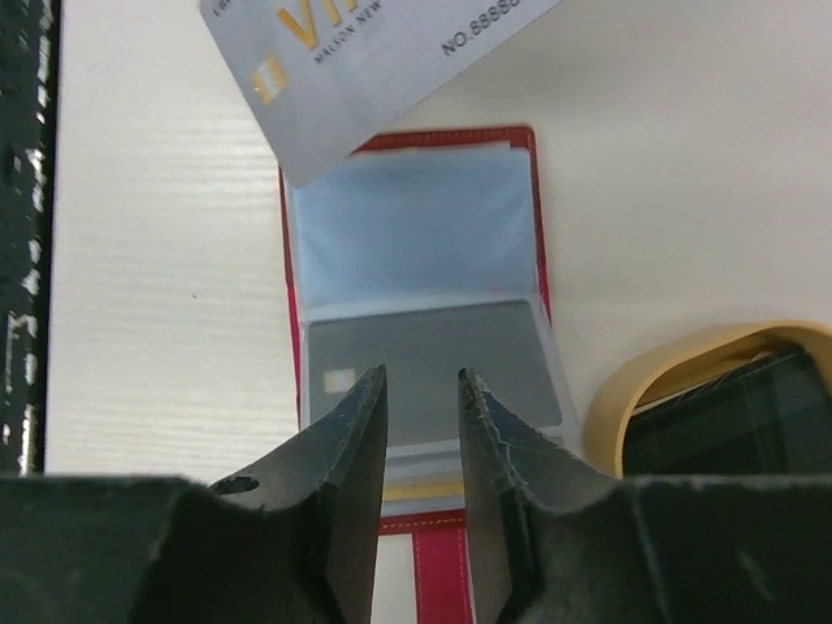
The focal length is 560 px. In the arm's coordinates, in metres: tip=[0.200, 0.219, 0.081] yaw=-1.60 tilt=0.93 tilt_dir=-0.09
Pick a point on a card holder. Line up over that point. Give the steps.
Card holder: at (416, 278)
Spot straight below the gripper: (411, 366)
Gap right in the picture ≈ 0.002 m
Gap up in the picture ≈ 0.033 m
Picture right, in the arm's axes = (cos(yaw), sin(yaw)) = (cos(-1.60), sin(-1.60)) = (-0.029, -1.000)
Picture up, in the arm's axes = (-sin(yaw), cos(yaw)) = (1.000, -0.029)
Move = gap right * picture right + gap up * picture up = 0.002 * (-0.029, -1.000) + 0.033 * (1.000, -0.029) = (0.033, -0.003) m
Goal = tip + move = (0.200, 0.219) + (0.033, -0.003) = (0.233, 0.216) m
Length of the move = sqrt(0.033^2 + (-0.003)^2) = 0.033 m
Lined up already (within 0.02 m)? 0.033 >= 0.02, so no
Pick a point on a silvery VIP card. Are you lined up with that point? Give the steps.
Silvery VIP card: at (336, 61)
Spot straight below the gripper: (411, 366)
Gap right in the picture ≈ -0.021 m
Gap up in the picture ≈ 0.074 m
Picture right, in the arm's axes = (cos(yaw), sin(yaw)) = (cos(-1.60), sin(-1.60)) = (-0.029, -1.000)
Picture up, in the arm's axes = (-sin(yaw), cos(yaw)) = (1.000, -0.029)
Move = gap right * picture right + gap up * picture up = -0.021 * (-0.029, -1.000) + 0.074 * (1.000, -0.029) = (0.075, 0.019) m
Goal = tip + move = (0.200, 0.219) + (0.075, 0.019) = (0.275, 0.238) m
Length of the move = sqrt(0.075^2 + 0.019^2) = 0.077 m
Lined up (within 0.02 m)? 0.077 >= 0.02, so no
